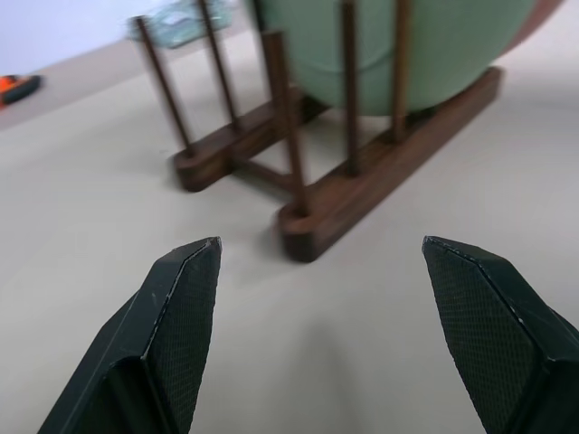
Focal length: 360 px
- Any idea how far the surface at (187, 332) is from the surface at (162, 327)? Answer in metres. A rough figure will do. Leave out the unit.
= 0.01
- Which one is deeper in the image, the surface at (453, 330) or the surface at (312, 344)?
= surface at (312, 344)
- Is the gap between the camera and the surface at (270, 249) smaller than 0.3 metres? True or false?
= True.
- Which is nearer to us in this shot, the surface at (483, 134) or the surface at (162, 327)?
= surface at (162, 327)
- Check which of the surface at (187, 332) and the surface at (380, 108) is farther from the camera.
= surface at (380, 108)
